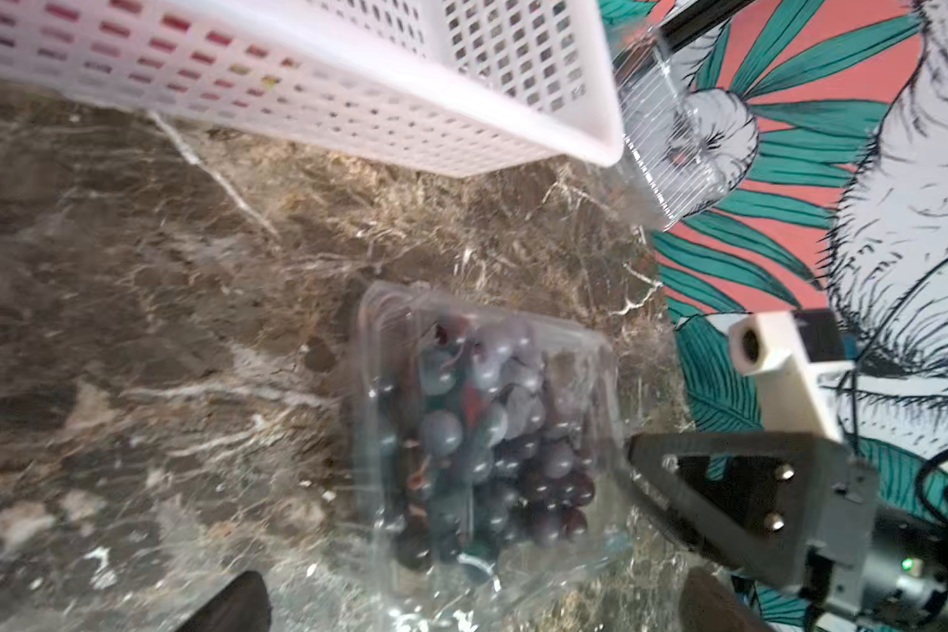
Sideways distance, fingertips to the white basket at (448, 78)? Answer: Left 0.7 centimetres.
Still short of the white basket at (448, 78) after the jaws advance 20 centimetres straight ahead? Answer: No.
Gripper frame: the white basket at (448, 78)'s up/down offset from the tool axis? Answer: Up 10.0 centimetres.
